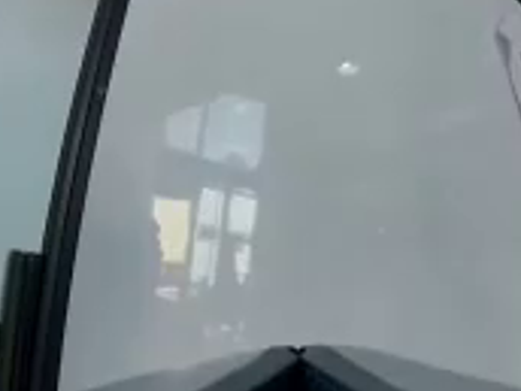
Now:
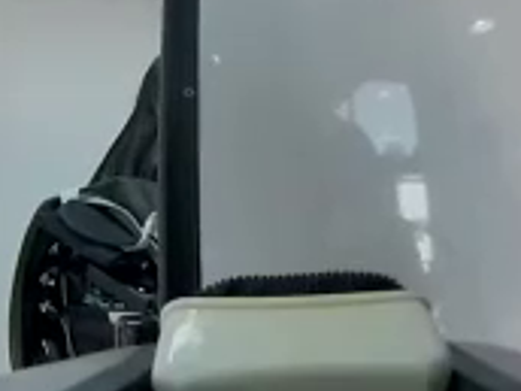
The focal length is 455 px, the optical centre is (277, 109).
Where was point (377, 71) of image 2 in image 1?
[245, 101]
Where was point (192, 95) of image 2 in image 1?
[110, 85]
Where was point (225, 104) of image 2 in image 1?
[132, 98]
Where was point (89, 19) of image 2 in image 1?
out of view
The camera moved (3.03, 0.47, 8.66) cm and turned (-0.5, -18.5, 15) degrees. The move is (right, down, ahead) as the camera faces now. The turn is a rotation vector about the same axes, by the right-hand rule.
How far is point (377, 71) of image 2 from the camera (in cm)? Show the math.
Same point in image 1: (245, 101)
Lens distortion: small
Without the rotation = (245, 101) rotated by (0.5, 18.5, -15) degrees = (391, 86)
Parallax in y = 86 - 71 = 15 px
Pixels from centre = 86 - 109 = -23 px
Depth = (focal length * move down - pixels from centre * move ahead) / parallax = (455 * 0.47 - (-23) * 8.66) / 15 = (213.85 - (-199.18)) / 15 = 413.03 / 15 = 27.5 cm
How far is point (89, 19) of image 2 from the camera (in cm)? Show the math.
Same point in image 1: out of view, so can't triangulate
Depth: about 199.3 cm
